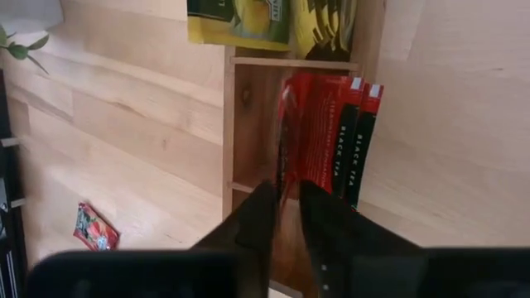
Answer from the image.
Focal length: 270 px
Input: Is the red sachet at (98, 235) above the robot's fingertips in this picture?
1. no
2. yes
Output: 1.
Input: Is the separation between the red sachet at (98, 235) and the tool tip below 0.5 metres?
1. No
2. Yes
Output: 2.
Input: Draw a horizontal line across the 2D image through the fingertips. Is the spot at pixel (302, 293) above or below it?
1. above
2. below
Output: 2.
